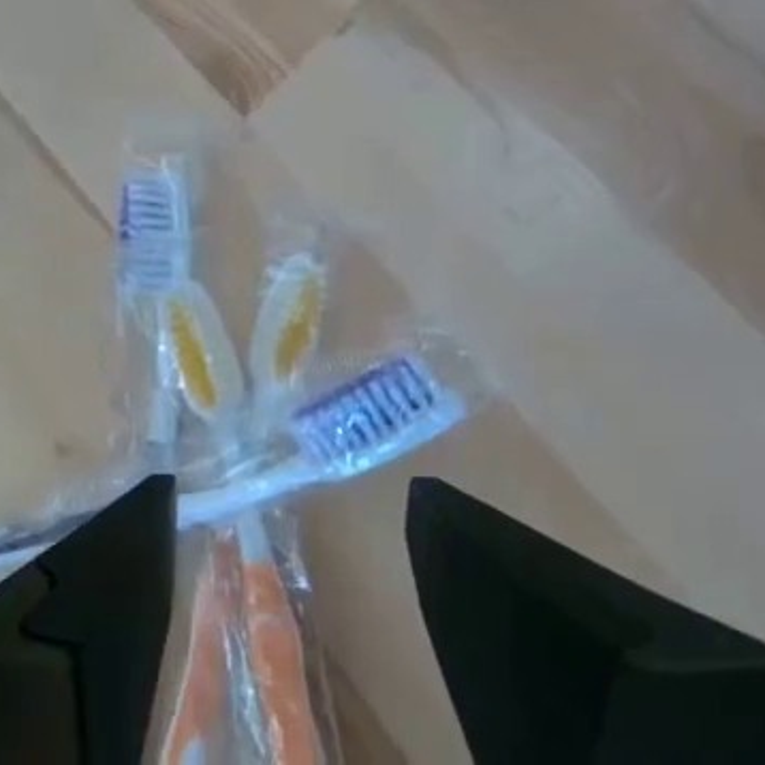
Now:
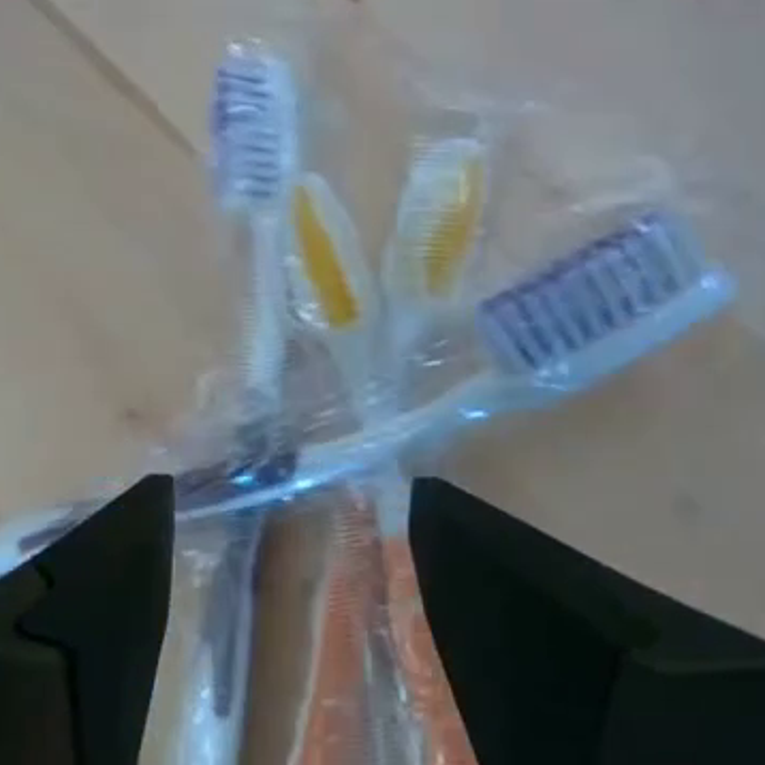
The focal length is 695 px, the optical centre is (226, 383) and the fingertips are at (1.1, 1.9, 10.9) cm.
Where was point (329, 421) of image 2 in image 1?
[203, 474]
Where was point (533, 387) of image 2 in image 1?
[330, 471]
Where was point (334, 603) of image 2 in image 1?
[203, 613]
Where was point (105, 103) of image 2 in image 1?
[39, 184]
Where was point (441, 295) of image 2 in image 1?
[284, 381]
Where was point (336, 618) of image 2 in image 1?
[204, 623]
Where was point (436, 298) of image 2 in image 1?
[281, 383]
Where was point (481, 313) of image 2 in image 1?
[292, 419]
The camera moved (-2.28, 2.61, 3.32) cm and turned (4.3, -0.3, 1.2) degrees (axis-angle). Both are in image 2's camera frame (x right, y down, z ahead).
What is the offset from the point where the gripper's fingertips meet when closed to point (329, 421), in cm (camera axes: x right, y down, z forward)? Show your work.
Same point in image 1: (203, 474)
Lens distortion: small
Corrected for the turn = (203, 474) rotated by (-4.3, 0.3, -1.2) degrees = (209, 528)
Disparity in x = 209 - 329 = -120 px
Pixels from centre = 209 - 226 = -17 px
Depth = (focal length * move right - pixels from centre * move ahead) / disparity = (695 * (-2.28) - (-17) * 3.32) / (-120) = (-1584.6 - (-56.44)) / (-120) = -1528.16 / (-120) = 12.7 cm
Right of the camera = (x - centre x) * depth / focal length = (329 - 226) * 12.7 / 695 = 1.9 cm
Down from the camera = (y - centre y) * depth / focal length = (421 - 383) * 12.7 / 695 = 0.7 cm
Offset = (right, down, depth) - fingertips = (1.9, 0.7, 12.7) - (1.1, 1.9, 10.9) = (0.8, -1.2, 1.8) cm
Between the fingers? no
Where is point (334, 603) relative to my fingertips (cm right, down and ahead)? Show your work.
Same point in image 1: (203, 613)
Lens distortion: small
Corrected for the turn = (203, 613) rotated by (-4.3, 0.3, -1.2) degrees = (212, 673)
Disparity in x = 212 - 334 = -122 px
Pixels from centre = 212 - 226 = -14 px
Depth = (focal length * move right - pixels from centre * move ahead) / disparity = (695 * (-2.28) - (-14) * 3.32) / (-122) = (-1584.6 - (-46.48)) / (-122) = -1538.12 / (-122) = 12.6 cm
Right of the camera = (x - centre x) * depth / focal length = (334 - 226) * 12.6 / 695 = 2.0 cm
Down from the camera = (y - centre y) * depth / focal length = (603 - 383) * 12.6 / 695 = 4.0 cm
Offset = (right, down, depth) - fingertips = (2.0, 4.0, 12.6) - (1.1, 1.9, 10.9) = (0.9, 2.1, 1.7) cm
Between the fingers? no
